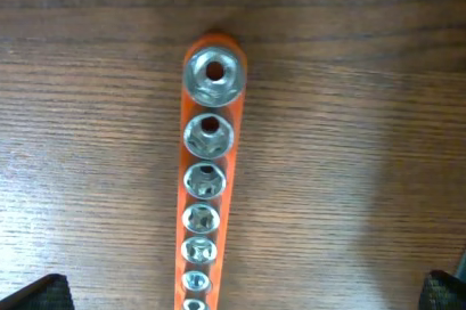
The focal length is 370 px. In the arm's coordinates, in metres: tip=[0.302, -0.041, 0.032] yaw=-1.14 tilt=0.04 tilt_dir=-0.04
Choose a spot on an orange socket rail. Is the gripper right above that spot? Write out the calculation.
Orange socket rail: pixel (205, 202)
Going straight down, the gripper lands at: (244, 202)
Gap right in the image ≈ -0.012 m
Gap up in the image ≈ 0.013 m
Image right, in the arm's axes = (cos(yaw), sin(yaw)) = (cos(-1.14), sin(-1.14)) = (0.418, -0.909)
Image up, in the arm's axes = (-sin(yaw), cos(yaw)) = (0.909, 0.418)
Move = gap right * image right + gap up * image up = -0.012 * (0.418, -0.909) + 0.013 * (0.909, 0.418) = (0.007, 0.016) m
Goal = tip + move = (0.302, -0.041) + (0.007, 0.016) = (0.309, -0.025) m
Distance to move = sqrt(0.007^2 + 0.016^2) = 0.017 m
Lined up (within 0.02 m)? 0.017 < 0.02, so yes
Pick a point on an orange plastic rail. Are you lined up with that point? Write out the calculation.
Orange plastic rail: pixel (233, 161)
Going straight down, the gripper lands at: (244, 202)
Gap right in the image ≈ -0.003 m
Gap up in the image ≈ 0.024 m
Image right, in the arm's axes = (cos(yaw), sin(yaw)) = (cos(-1.14), sin(-1.14)) = (0.418, -0.909)
Image up, in the arm's axes = (-sin(yaw), cos(yaw)) = (0.909, 0.418)
Move = gap right * image right + gap up * image up = -0.003 * (0.418, -0.909) + 0.024 * (0.909, 0.418) = (0.021, 0.013) m
Goal = tip + move = (0.302, -0.041) + (0.021, 0.013) = (0.323, -0.028) m
Distance to move = sqrt(0.021^2 + 0.013^2) = 0.025 m
Lined up (within 0.02 m)? 0.025 >= 0.02, so no
